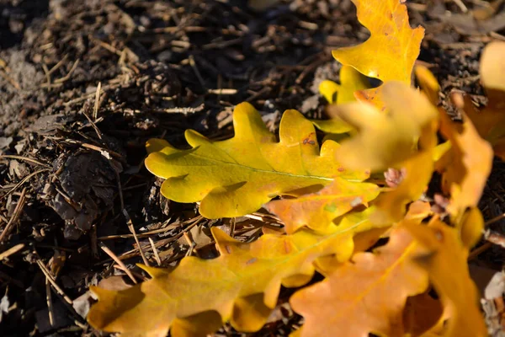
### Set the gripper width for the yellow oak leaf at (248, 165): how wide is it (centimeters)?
4.5

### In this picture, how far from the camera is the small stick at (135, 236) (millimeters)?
309

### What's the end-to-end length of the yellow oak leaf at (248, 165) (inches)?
3.6

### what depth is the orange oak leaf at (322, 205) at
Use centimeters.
27.8

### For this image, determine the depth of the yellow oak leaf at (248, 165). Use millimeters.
303

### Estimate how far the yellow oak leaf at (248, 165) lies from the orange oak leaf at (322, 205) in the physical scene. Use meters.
0.041

